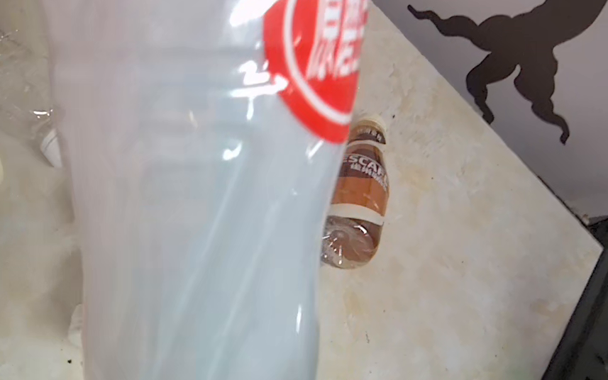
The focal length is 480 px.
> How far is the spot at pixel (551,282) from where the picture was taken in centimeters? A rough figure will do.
About 57 centimeters.
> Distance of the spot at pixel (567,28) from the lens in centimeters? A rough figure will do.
About 64 centimeters.
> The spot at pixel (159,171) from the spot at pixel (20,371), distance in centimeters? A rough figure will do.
About 27 centimeters.
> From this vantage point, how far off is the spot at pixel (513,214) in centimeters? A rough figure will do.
About 59 centimeters.
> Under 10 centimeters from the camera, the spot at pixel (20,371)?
No.
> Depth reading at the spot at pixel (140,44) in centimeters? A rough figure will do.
About 7 centimeters.
